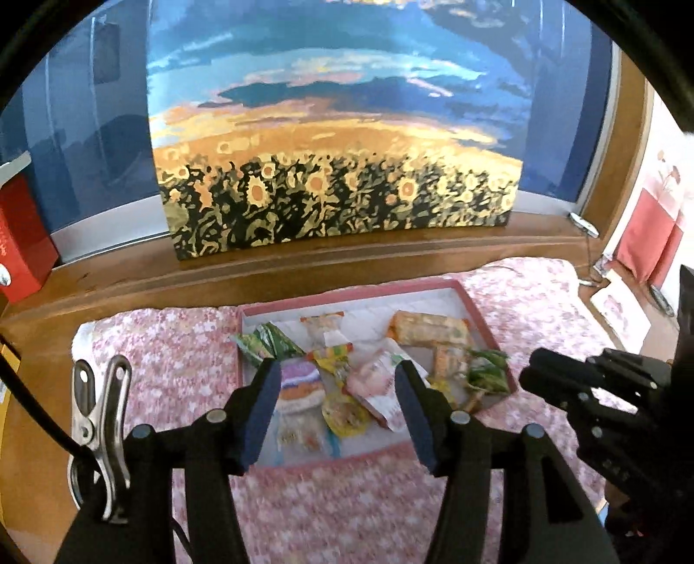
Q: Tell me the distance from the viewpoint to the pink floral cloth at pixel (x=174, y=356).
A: 259 mm.
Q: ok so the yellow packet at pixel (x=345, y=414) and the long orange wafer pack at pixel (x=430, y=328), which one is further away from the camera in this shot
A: The long orange wafer pack.
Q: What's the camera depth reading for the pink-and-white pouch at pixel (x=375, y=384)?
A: 228 mm.
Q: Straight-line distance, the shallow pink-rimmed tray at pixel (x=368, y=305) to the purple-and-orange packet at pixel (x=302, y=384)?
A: 131 mm.
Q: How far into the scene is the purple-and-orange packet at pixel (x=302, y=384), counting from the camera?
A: 241 mm.
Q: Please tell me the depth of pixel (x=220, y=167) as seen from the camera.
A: 220 mm.
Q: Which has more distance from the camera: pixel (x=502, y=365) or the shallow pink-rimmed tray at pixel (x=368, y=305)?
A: The shallow pink-rimmed tray at pixel (x=368, y=305).
